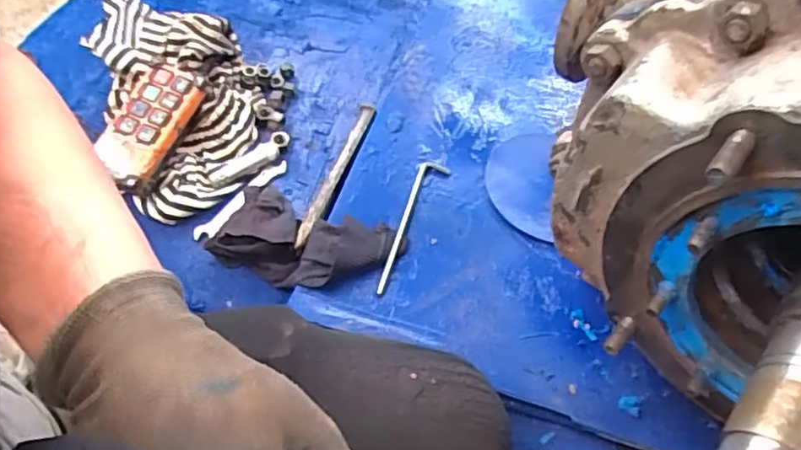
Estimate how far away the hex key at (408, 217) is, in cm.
73.2
